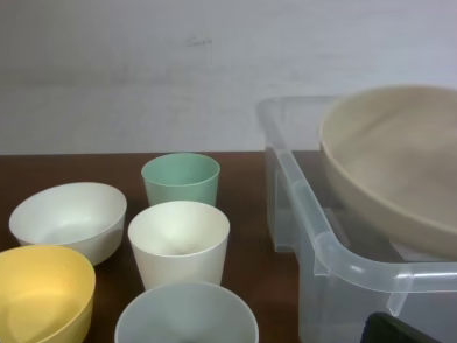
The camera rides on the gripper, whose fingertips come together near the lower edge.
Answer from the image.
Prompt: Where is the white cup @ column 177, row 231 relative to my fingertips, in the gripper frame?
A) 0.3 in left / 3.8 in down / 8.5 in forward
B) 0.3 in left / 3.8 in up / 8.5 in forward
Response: A

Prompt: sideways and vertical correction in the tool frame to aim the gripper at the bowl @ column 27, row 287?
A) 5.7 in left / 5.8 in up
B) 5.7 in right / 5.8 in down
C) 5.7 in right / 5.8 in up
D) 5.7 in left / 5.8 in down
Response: D

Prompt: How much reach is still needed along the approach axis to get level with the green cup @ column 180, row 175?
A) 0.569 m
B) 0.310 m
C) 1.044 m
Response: B

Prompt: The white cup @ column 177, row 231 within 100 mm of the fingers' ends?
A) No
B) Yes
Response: A

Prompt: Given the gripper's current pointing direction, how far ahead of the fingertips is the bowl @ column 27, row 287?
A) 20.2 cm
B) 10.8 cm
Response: A

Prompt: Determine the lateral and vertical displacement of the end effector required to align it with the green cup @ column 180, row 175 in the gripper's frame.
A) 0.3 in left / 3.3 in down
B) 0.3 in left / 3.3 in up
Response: A

